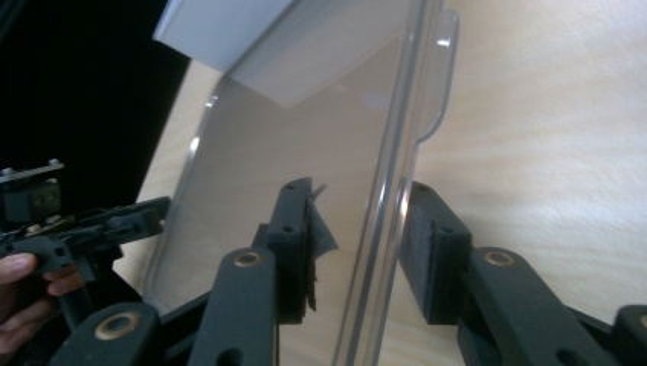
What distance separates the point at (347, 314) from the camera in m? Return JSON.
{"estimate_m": 0.109}

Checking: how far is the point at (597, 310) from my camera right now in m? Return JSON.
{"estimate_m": 0.081}

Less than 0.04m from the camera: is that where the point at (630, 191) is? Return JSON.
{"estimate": false}

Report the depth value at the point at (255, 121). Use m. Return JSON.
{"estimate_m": 0.270}

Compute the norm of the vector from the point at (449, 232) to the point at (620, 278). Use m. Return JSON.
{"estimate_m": 0.046}

